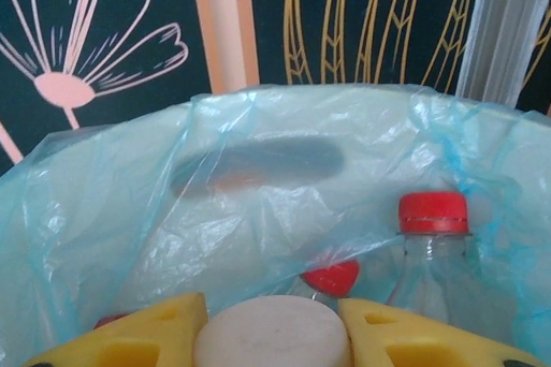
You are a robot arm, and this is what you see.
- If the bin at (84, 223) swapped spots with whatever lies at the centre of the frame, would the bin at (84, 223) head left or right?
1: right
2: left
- 1
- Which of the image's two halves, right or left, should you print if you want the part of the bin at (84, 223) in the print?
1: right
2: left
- 2
